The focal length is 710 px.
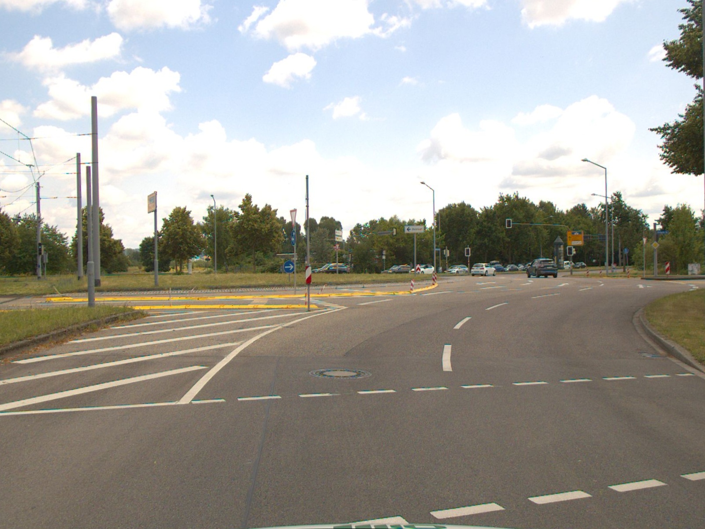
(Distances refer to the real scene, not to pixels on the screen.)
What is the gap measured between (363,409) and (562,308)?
15.7 meters

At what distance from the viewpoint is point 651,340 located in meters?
13.9

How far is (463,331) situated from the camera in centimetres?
1532

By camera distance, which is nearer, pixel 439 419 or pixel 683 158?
pixel 439 419

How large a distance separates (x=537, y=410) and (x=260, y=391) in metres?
3.08

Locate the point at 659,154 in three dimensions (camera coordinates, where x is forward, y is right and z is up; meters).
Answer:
(20.77, 8.96, 3.07)

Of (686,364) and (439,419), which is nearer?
(439,419)

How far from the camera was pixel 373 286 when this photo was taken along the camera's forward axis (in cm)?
3413

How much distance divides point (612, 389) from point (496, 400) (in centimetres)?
175

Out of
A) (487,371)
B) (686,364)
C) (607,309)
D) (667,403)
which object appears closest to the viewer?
(667,403)

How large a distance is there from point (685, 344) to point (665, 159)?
10.3m

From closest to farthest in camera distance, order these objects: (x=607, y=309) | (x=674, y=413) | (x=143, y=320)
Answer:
1. (x=674, y=413)
2. (x=143, y=320)
3. (x=607, y=309)

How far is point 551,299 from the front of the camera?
83.7 ft

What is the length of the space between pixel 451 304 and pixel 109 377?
1561 centimetres

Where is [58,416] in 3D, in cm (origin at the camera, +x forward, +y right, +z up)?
(685, -283, -139)

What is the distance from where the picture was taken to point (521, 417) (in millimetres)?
7113

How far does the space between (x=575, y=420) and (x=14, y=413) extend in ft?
18.1

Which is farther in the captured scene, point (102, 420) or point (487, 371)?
point (487, 371)

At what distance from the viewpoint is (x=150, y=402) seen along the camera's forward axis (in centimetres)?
763

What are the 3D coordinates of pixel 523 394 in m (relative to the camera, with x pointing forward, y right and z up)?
(8.26, 1.98, -1.44)

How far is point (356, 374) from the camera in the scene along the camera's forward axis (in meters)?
9.49

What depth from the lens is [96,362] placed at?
34.0 ft

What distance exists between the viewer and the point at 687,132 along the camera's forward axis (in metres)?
20.0
